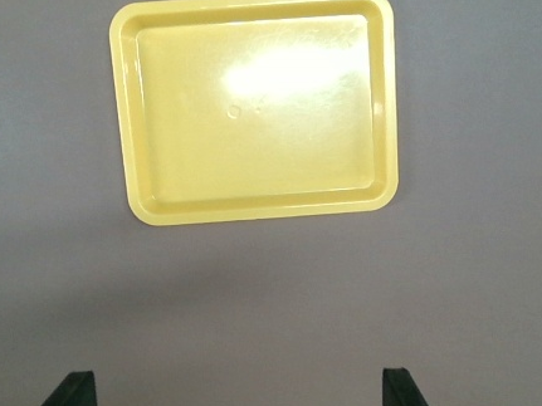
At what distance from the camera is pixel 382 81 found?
0.588 m

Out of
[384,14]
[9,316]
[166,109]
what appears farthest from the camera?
[9,316]

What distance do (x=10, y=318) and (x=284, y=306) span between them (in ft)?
1.207

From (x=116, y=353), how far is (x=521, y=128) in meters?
0.608

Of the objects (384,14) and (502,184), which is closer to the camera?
(384,14)

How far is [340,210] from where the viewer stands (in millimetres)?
605

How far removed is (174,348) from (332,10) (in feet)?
1.579

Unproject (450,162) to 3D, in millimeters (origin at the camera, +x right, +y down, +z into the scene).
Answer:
(230, -52, 621)

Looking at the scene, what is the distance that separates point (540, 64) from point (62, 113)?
600 mm

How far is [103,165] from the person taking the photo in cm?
61.6

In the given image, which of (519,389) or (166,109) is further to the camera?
(519,389)

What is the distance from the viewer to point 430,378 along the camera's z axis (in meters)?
0.670

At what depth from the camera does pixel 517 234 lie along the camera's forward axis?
638mm

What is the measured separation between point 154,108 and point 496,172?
44.3 cm

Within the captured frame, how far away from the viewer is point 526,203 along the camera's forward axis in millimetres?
631

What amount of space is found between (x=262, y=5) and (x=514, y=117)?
1.132 feet

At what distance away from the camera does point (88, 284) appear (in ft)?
2.107

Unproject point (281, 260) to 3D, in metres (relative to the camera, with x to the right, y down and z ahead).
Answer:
(0.013, 0.076, 0.640)

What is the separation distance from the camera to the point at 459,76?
60.3 centimetres

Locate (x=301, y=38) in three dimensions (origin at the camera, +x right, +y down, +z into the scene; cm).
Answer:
(3.7, -20.1, 59.3)

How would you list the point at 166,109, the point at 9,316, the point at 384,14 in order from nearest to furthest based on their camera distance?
1. the point at 384,14
2. the point at 166,109
3. the point at 9,316

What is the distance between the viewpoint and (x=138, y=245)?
24.97 inches
